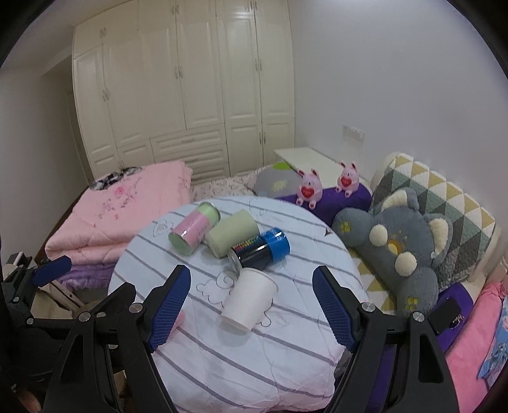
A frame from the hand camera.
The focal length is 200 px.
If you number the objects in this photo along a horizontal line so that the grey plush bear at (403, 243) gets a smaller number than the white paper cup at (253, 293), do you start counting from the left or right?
Right
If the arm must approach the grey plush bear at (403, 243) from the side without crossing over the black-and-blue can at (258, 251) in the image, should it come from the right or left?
Right
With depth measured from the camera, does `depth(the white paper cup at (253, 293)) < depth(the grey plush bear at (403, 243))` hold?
Yes
